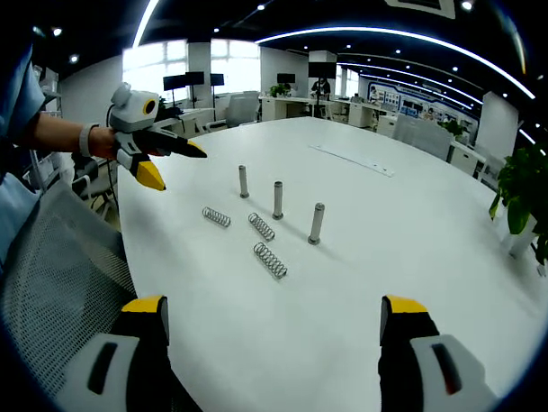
> Check whether the distance from the camera to the table at (389, 249) is below 40 centimeters. Return a boolean.
True
> does pixel (287, 331) exceed 20 centimeters in distance from the camera
Return a boolean.
False
> Looking at this photo, is pixel (178, 70) or pixel (225, 339) farther from where the picture was taken? Reply in plain English.
Of pixel (178, 70) and pixel (225, 339), the one with the larger depth is pixel (178, 70).
> Identify whichever of pixel (293, 114) and pixel (306, 187) lies farther from the camera. Reply in plain English.
Measured from the camera, the farther of pixel (293, 114) and pixel (306, 187) is pixel (293, 114).
> Pixel (178, 70) is how far from the table at (389, 249)? Round it. Reply in plain English.
Going straight from the table at (389, 249) to pixel (178, 70) covers 515 centimeters.
> What's the distance from my viewpoint to pixel (378, 138)? Round it. Reply in plain English.
The camera sees pixel (378, 138) at a depth of 82 centimeters.
> How far apart are pixel (287, 331) and pixel (293, 114) in real space, point to point? Round it. Reply in plain English.
The actual distance between pixel (287, 331) and pixel (293, 114) is close to 453 centimeters.
